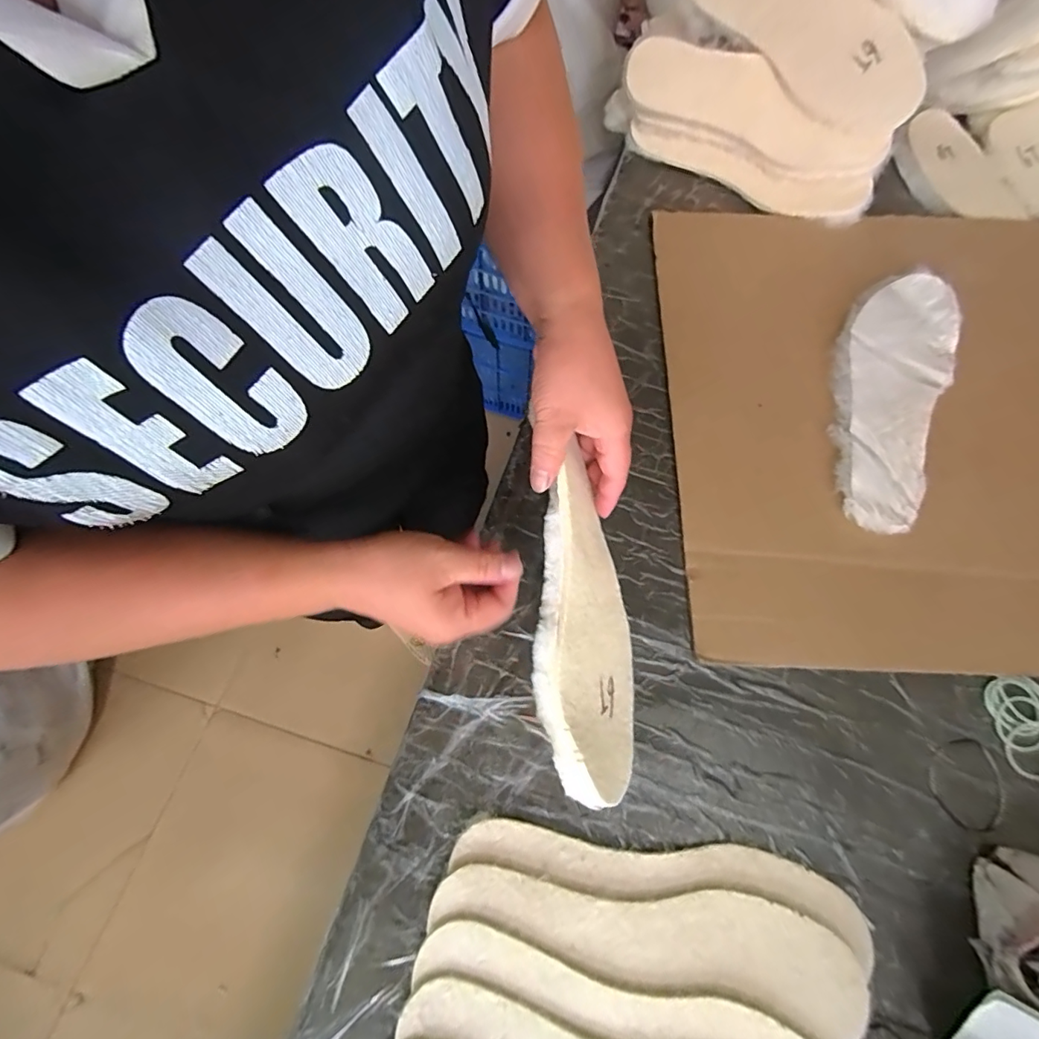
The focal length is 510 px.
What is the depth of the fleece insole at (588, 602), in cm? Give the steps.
Edge pixels: (574, 439), (571, 798)
Actual span: about 26.0 cm
Span in pixels = sqrt((574 - 571)^2 + (798 - 439)^2) = 359 px
Distance from the camera = focal length * actual span / span in pixels = 510 * 26.0 / 359 = 36.9 cm
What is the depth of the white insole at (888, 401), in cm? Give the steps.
Edge pixels: (918, 270), (879, 534)
Actual span: about 25.2 cm
Span in pixels = sqrt((918 - 879)^2 + (534 - 270)^2) = 267 px
Distance from the camera = focal length * actual span / span in pixels = 510 * 25.2 / 267 = 48.1 cm
